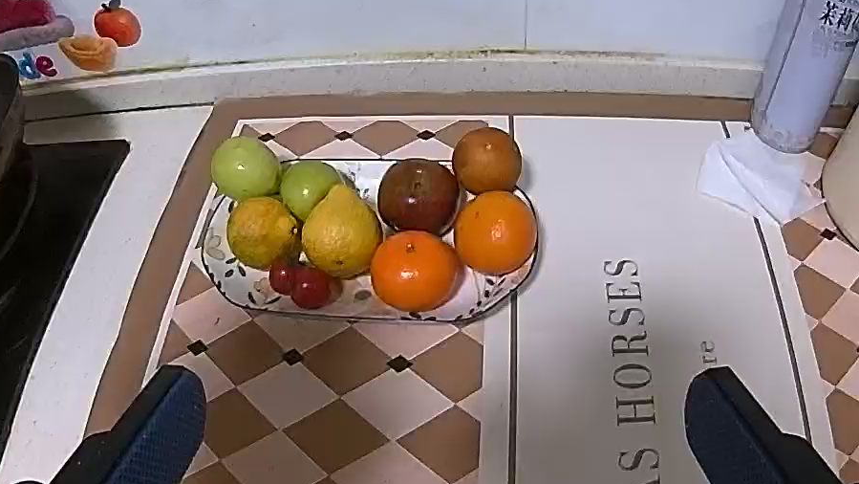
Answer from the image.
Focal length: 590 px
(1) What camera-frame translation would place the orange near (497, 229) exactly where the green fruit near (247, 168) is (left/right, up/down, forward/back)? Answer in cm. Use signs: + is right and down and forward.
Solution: [-20.0, -4.7, +4.4]
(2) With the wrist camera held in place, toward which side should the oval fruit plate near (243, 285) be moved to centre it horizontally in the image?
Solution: right
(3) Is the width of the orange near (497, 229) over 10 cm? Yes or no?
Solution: No.
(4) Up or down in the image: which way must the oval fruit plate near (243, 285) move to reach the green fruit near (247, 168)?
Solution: up
